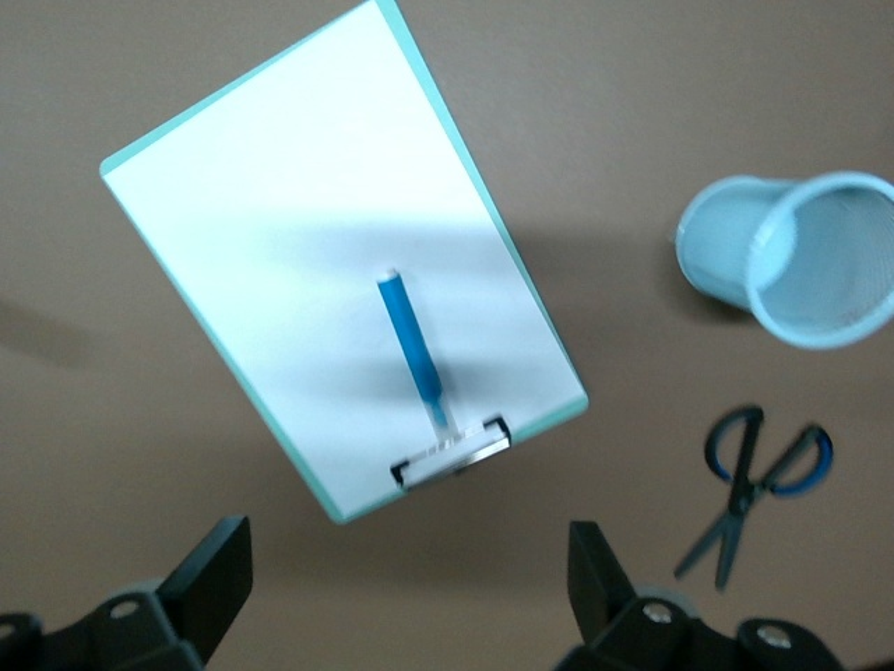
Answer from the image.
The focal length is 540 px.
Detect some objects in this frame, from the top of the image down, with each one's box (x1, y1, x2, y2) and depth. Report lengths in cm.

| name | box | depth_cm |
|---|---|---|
| teal clipboard | [101, 0, 588, 523] | 36.3 |
| blue mesh cup | [676, 172, 894, 349] | 34.4 |
| blue pen | [379, 270, 455, 440] | 36.7 |
| blue scissors | [675, 405, 833, 590] | 42.4 |

